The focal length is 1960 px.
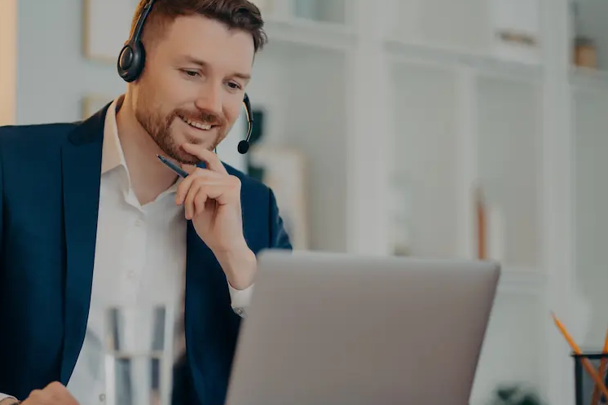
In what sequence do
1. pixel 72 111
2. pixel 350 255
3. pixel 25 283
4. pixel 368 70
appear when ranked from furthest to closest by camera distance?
pixel 368 70
pixel 72 111
pixel 25 283
pixel 350 255

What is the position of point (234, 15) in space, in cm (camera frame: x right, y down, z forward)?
(-12, -32, 332)

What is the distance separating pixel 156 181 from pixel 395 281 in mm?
1642

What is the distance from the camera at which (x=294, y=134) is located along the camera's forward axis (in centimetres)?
681

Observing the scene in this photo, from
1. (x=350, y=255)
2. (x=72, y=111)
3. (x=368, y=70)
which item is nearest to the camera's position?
(x=350, y=255)

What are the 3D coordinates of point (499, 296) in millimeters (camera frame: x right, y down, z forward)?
(749, 360, 7537)

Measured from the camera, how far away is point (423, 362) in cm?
192

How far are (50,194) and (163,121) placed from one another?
0.25 m

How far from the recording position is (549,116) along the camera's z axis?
7.52 m

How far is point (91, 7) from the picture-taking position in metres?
5.19

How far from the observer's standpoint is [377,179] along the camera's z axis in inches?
261

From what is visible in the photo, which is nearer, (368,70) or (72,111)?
(72,111)

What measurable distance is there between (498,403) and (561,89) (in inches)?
49.2

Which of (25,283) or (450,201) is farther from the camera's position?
(450,201)

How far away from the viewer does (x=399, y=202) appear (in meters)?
7.19

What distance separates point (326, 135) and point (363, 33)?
37 centimetres

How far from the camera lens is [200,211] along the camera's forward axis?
10.0 ft

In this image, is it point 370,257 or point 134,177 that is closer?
point 370,257

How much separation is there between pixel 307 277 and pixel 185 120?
163 cm

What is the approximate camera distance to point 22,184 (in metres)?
3.22

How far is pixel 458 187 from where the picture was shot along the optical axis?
23.0 feet

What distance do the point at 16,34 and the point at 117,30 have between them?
1.23 feet

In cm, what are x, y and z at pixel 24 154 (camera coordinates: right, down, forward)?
(-47, -8, 327)
